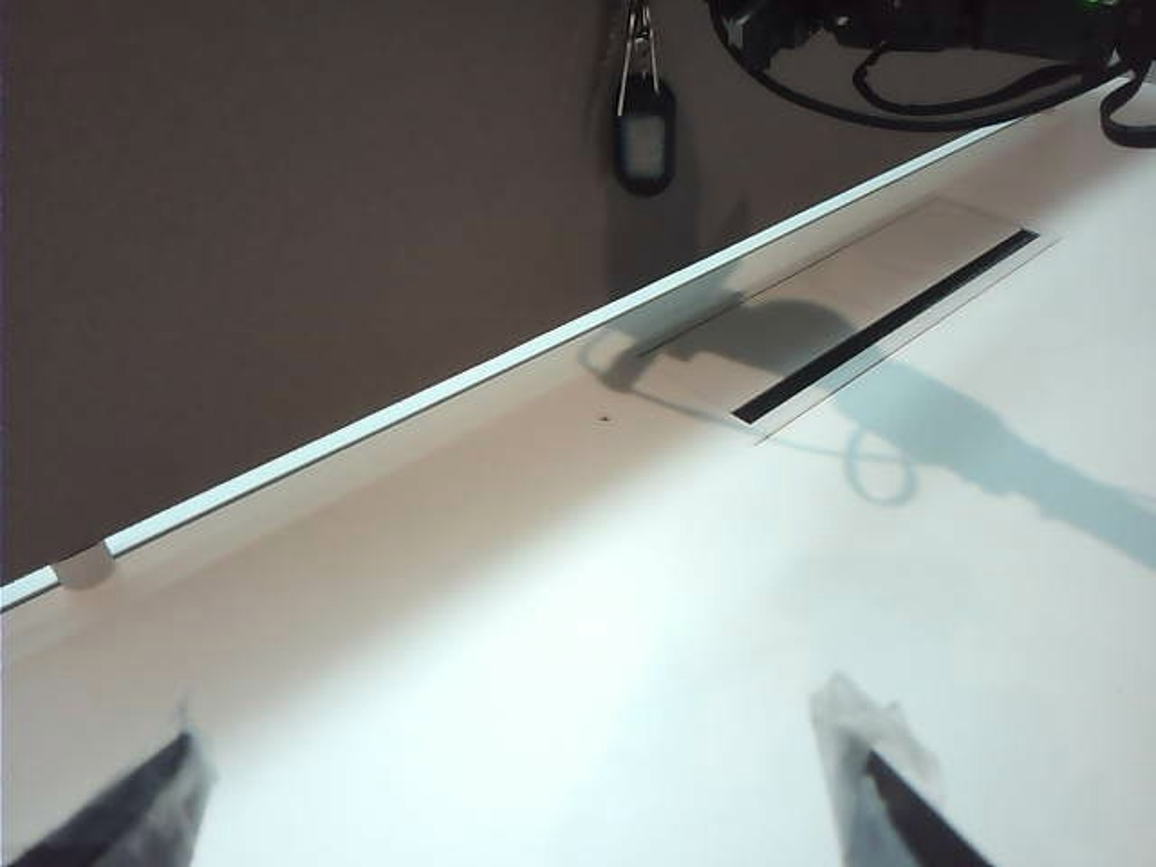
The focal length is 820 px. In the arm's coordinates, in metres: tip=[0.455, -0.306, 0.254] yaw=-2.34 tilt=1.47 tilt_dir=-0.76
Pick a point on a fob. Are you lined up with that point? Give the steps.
Fob: at (645, 136)
Spot straight below the gripper: below the picture
Error right in the picture ≈ 0.033 m
Error up in the picture ≈ 0.436 m
Picture right, in the arm's axes = (cos(yaw), sin(yaw)) = (cos(-2.34), sin(-2.34)) = (-0.696, -0.718)
Picture up, in the arm's axes = (-sin(yaw), cos(yaw)) = (0.718, -0.696)
Move = error right · picture right + error up · picture up = 0.033 · (-0.696, -0.718) + 0.436 · (0.718, -0.696) = (0.290, -0.327) m
Goal = tip + move = (0.455, -0.306) + (0.290, -0.327) = (0.745, -0.633) m
Distance to move = √(0.290² + (-0.327)²) = 0.437 m
Lined up (within 0.02 m)? 0.437 ≥ 0.02, so no
